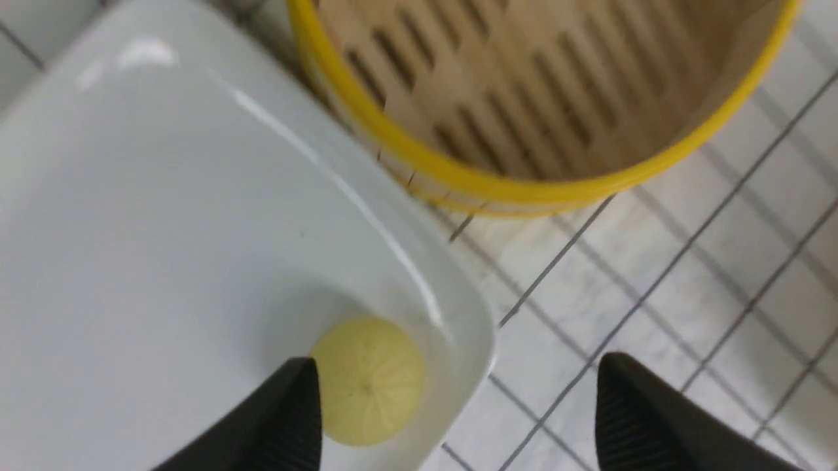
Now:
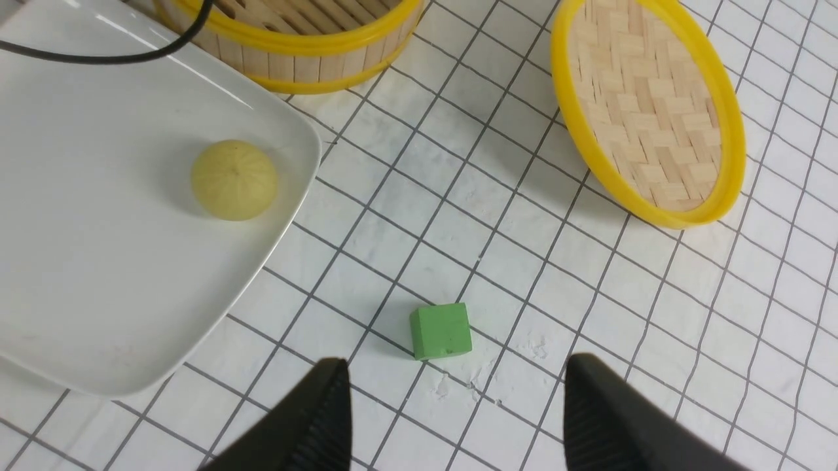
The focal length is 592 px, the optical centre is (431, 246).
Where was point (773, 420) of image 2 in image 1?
out of view
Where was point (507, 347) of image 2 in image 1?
out of view
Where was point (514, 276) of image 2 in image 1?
out of view
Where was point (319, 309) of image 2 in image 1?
out of view
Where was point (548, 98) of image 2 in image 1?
out of view
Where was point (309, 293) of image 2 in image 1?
out of view
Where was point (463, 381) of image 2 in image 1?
out of view
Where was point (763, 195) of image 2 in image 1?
out of view
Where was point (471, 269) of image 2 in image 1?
out of view
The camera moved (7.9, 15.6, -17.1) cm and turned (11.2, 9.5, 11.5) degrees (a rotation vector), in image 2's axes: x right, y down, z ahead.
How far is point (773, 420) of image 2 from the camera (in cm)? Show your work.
Same point in image 1: out of view, so can't triangulate
Depth: about 48.3 cm
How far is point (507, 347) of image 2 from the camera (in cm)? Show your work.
Same point in image 1: out of view, so can't triangulate
Depth: about 45.1 cm
